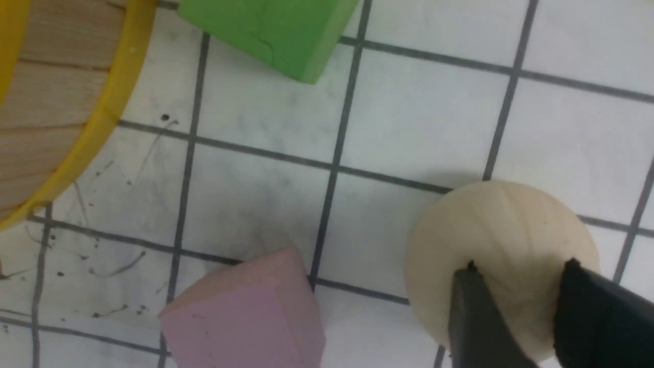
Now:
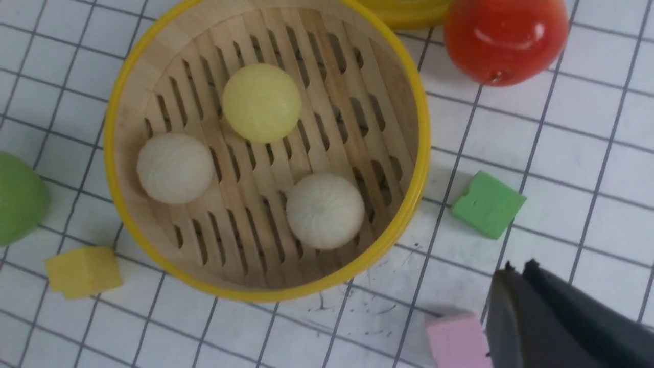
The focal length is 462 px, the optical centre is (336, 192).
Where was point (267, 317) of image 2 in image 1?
out of view
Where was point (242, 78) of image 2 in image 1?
out of view
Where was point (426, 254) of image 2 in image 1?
[188, 137]
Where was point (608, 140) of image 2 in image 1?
out of view
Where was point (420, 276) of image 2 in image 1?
[183, 186]
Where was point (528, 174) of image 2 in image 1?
out of view
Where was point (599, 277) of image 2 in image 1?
[554, 137]
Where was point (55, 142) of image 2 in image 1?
out of view
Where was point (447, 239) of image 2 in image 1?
[229, 99]
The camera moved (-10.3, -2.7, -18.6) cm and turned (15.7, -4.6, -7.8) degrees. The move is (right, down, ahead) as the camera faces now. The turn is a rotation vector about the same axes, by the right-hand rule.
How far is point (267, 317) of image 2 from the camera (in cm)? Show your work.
In image 1: out of view, so can't triangulate
Depth ~ 36.0 cm
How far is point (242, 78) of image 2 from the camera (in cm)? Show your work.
In image 1: out of view, so can't triangulate
Depth ~ 31.5 cm
